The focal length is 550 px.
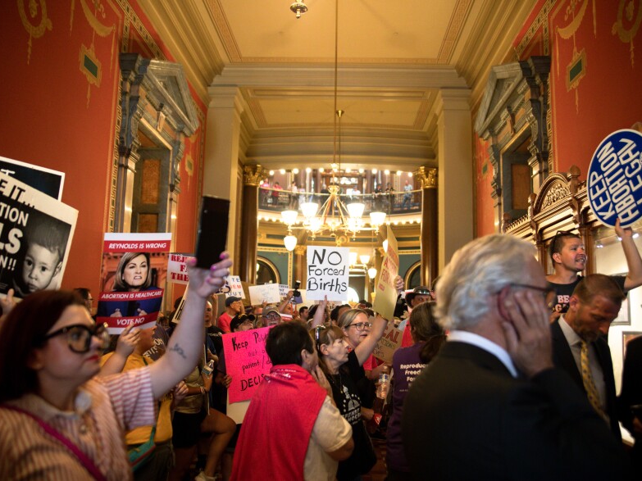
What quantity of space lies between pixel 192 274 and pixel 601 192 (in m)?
2.21

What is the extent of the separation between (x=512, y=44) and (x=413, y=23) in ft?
5.42

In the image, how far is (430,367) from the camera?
148 cm

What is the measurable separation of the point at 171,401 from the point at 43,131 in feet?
9.89

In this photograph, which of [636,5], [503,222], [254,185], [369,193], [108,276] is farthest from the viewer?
[369,193]

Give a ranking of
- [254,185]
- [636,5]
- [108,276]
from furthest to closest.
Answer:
[254,185], [636,5], [108,276]

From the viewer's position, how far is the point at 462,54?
379 inches

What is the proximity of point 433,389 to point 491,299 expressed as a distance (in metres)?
0.28

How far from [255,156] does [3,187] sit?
37.4 feet

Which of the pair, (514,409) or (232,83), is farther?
(232,83)

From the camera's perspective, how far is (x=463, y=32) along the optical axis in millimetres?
8959

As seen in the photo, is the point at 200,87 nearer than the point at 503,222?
No

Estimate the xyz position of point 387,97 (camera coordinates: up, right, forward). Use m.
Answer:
(2.88, 1.34, 11.05)

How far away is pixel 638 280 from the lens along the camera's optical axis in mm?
2921

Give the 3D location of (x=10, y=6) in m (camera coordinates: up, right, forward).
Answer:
(1.84, -2.44, 4.35)

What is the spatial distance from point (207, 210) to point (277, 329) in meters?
1.28

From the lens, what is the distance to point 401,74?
34.0ft

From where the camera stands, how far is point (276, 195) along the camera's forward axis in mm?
24915

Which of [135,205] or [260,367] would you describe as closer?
[260,367]

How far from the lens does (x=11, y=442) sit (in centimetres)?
138

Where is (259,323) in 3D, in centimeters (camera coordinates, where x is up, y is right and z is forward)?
(-94, -70, 626)

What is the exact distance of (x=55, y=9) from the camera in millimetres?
5126

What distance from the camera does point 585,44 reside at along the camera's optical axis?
5645mm
